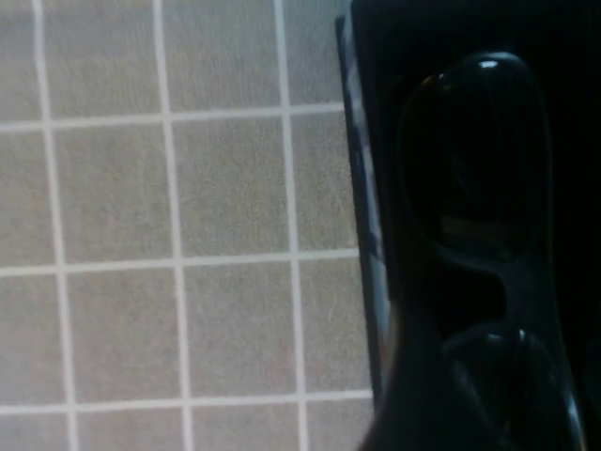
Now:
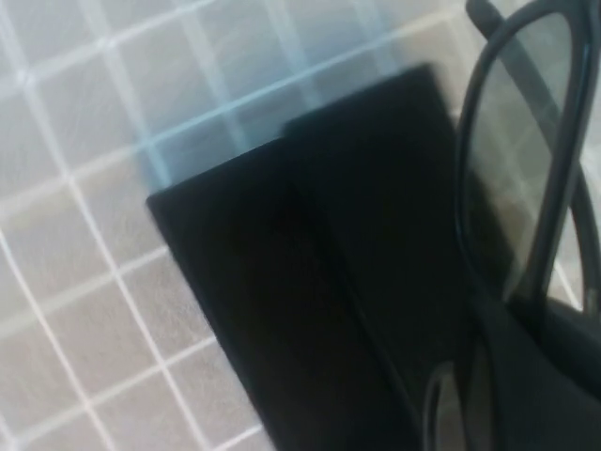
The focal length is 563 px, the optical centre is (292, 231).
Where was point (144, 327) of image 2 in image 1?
[293, 194]
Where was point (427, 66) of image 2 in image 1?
out of view
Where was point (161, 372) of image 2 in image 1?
[289, 262]
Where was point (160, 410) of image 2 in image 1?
[267, 310]
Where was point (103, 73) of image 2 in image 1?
out of view
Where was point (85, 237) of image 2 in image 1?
[270, 36]
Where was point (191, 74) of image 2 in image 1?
out of view
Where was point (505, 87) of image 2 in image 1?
out of view
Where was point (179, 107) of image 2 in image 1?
out of view
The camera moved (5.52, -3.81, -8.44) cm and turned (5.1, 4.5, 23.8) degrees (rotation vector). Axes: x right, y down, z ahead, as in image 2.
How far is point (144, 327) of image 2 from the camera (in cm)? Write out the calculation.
Same point in image 1: (293, 194)
Lens distortion: small
Without the rotation = (293, 194) rotated by (-5.1, -4.5, -23.8) degrees = (245, 255)
Parallax in x = 245 - 144 = 101 px
Pixels from centre = 245 - 292 = -47 px
Depth = (focal length * move right - pixels from centre * move ahead) / parallax = (563 * 5.52 - (-47) * (-8.44)) / 101 = (3107.76 - 396.68) / 101 = 2711.08 / 101 = 26.8 cm
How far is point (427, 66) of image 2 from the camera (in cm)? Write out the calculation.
Same point in image 1: out of view, so can't triangulate
Depth ≈ 28.5 cm
